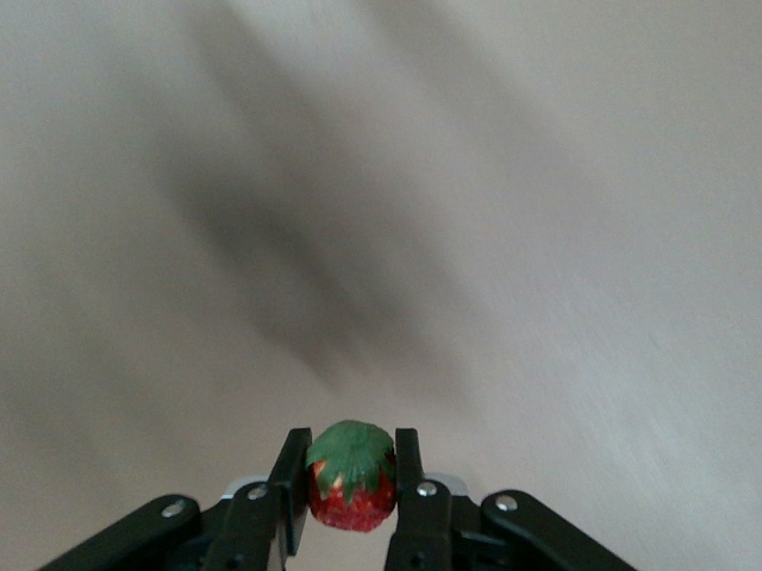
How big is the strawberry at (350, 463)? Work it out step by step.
Actual span ≈ 3.2 cm
Endpoints: (350, 420), (350, 529)
Apparent span = 529 - 420 = 109 px
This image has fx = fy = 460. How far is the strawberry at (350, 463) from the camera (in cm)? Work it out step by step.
Depth = focal length · actual span / apparent span = 460 · 3.2 / 109 = 13.5 cm
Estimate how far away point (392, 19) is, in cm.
23.4
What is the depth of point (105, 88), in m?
0.26
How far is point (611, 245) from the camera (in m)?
0.22
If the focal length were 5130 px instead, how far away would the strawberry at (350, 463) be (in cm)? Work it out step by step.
Depth = focal length · actual span / apparent span = 5130 · 3.2 / 109 = 150.6 cm
